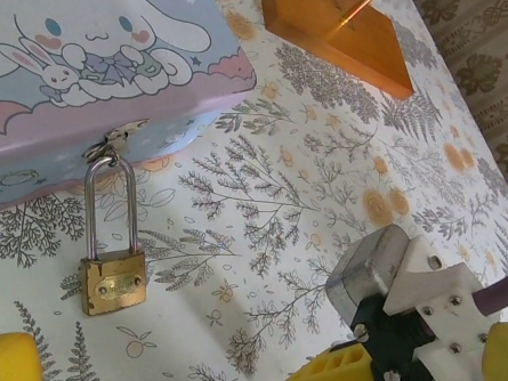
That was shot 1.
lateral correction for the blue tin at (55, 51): Left
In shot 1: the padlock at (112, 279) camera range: 0.21 m
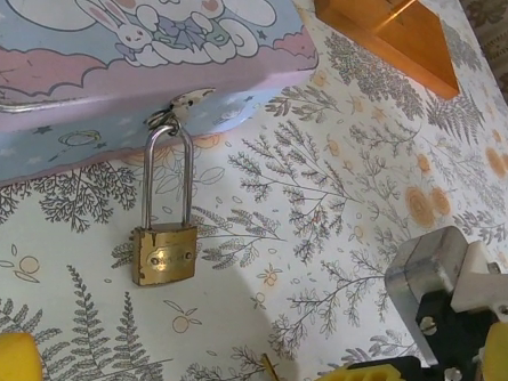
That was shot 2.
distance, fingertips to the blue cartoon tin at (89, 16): 0.13 m
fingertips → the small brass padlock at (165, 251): 0.12 m
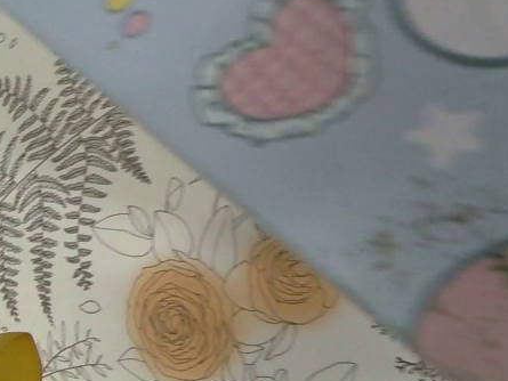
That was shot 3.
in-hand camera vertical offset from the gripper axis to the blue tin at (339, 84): 0.06 m up
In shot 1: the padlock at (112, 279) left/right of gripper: Left
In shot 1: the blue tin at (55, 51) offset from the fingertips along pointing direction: 0.11 m
